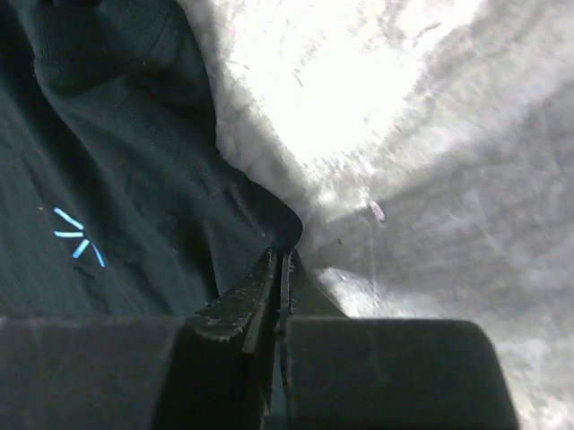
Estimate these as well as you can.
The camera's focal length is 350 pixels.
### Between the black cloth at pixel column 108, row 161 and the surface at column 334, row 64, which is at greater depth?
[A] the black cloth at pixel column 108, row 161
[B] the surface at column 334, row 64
A

